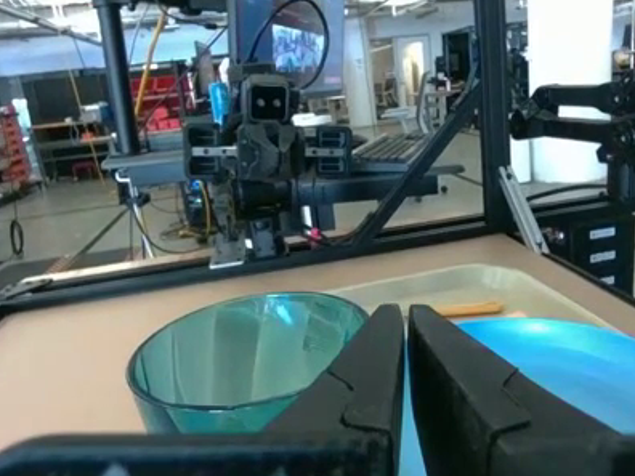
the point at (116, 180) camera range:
129 centimetres
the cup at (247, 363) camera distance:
24 centimetres
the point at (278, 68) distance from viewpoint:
122 centimetres
